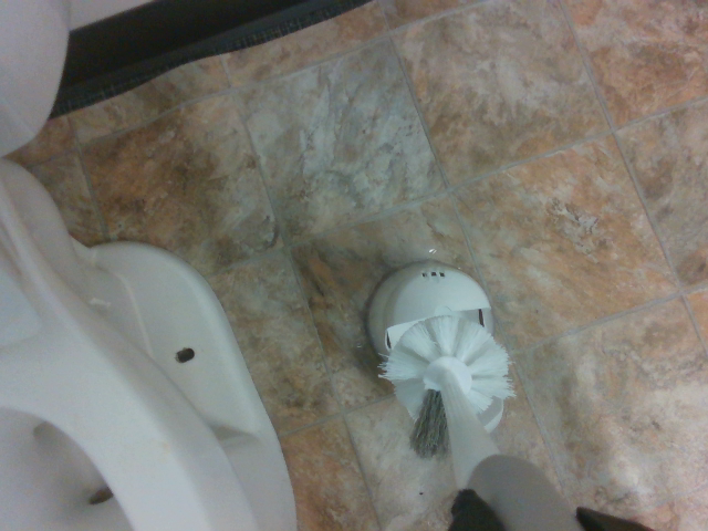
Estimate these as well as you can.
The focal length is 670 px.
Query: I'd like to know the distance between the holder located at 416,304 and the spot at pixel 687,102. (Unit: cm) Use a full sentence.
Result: The distance from the holder located at 416,304 to the spot at pixel 687,102 is 43.4 centimeters.
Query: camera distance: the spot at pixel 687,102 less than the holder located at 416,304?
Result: no
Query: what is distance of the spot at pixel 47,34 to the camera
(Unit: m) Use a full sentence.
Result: From the viewpoint of this photo, the spot at pixel 47,34 is 0.380 meters away.
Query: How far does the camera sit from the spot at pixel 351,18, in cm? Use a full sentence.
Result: In this image, the depth of the spot at pixel 351,18 is roughly 80.1 centimeters.
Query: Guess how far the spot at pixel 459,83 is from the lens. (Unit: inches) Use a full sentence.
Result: The camera sees the spot at pixel 459,83 at a depth of 30.8 inches.
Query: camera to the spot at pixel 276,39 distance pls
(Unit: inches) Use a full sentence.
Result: From the lens, the spot at pixel 276,39 is about 31.6 inches away.
